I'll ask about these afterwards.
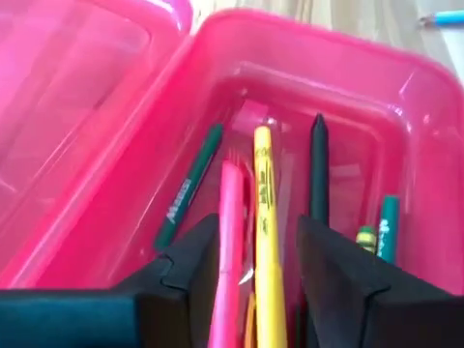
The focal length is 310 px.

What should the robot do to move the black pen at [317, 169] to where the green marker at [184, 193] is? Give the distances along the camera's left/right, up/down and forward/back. 6.5 cm left / 1.2 cm down / 0.7 cm back.
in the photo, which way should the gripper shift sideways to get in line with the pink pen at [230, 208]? Left.
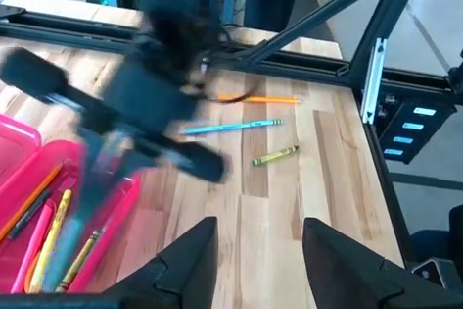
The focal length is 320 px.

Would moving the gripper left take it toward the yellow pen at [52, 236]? Yep.
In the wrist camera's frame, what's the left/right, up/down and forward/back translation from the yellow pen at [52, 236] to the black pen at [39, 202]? 3.2 cm left / 3.7 cm up / 2.8 cm forward.
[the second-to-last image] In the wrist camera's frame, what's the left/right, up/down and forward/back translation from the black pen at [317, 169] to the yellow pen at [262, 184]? 2.8 cm left / 0.7 cm down / 0.6 cm back.
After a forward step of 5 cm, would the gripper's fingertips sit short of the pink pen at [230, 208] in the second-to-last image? Nope.
